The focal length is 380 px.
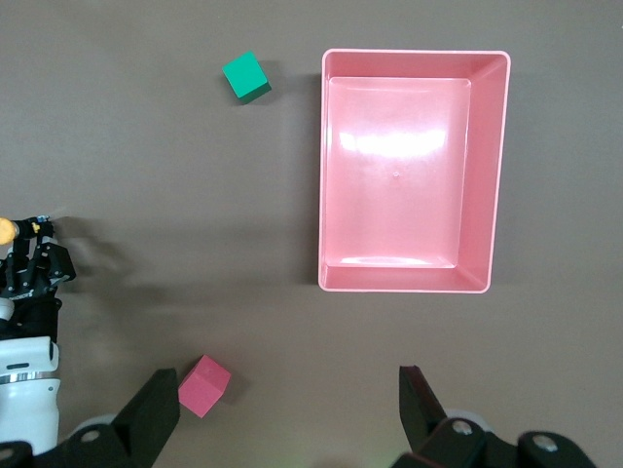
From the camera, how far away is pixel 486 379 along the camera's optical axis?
2.162 ft

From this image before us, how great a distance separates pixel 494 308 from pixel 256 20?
600mm

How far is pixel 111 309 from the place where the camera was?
0.649 m

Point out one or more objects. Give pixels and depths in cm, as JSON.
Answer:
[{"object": "button", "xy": [8, 230], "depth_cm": 50.2}]

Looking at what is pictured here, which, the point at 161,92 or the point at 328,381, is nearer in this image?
the point at 161,92

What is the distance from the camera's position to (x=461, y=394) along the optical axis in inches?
26.17

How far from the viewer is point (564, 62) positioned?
0.565 metres

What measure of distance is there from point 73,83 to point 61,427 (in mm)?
611

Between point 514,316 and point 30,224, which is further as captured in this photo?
point 514,316

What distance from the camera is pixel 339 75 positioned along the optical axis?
1.873 feet

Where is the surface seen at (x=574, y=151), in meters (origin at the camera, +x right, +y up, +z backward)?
(0.411, 0.132, -0.588)

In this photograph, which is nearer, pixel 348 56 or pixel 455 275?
pixel 348 56

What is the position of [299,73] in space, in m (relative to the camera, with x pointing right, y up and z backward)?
(-0.022, 0.249, -0.577)

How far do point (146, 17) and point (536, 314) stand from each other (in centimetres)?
79.0

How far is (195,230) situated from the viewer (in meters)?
0.623

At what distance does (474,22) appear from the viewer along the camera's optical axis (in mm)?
559

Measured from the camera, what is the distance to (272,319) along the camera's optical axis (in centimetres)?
64.7

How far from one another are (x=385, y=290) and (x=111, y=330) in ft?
1.581
